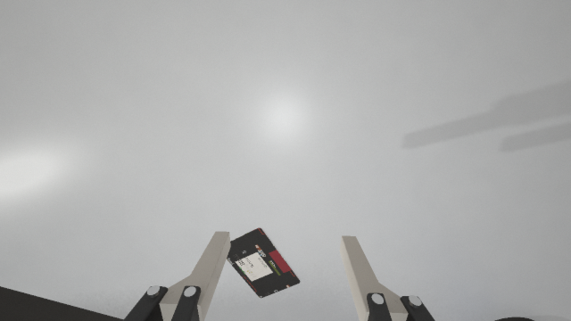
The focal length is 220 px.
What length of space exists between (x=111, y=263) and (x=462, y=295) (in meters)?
0.395

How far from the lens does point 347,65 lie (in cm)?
16.6

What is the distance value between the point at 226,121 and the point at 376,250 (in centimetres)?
19.6

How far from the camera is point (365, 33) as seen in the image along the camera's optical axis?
0.158m

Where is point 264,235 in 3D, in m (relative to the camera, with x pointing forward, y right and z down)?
(0.225, -0.021, 0.077)

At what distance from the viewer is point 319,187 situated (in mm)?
204

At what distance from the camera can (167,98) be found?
0.178 m

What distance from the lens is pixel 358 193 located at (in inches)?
8.10

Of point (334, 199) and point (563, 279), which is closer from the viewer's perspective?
point (334, 199)

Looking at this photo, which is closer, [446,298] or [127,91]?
[127,91]

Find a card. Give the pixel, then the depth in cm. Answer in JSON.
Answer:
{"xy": [260, 264], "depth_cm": 23.9}

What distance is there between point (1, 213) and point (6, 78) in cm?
14.4

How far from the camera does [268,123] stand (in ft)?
0.602

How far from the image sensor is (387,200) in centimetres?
20.8

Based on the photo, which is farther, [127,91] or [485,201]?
[485,201]

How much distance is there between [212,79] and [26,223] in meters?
0.250

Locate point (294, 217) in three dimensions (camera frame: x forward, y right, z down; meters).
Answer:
(0.217, 0.009, 0.056)

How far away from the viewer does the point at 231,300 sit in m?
0.261
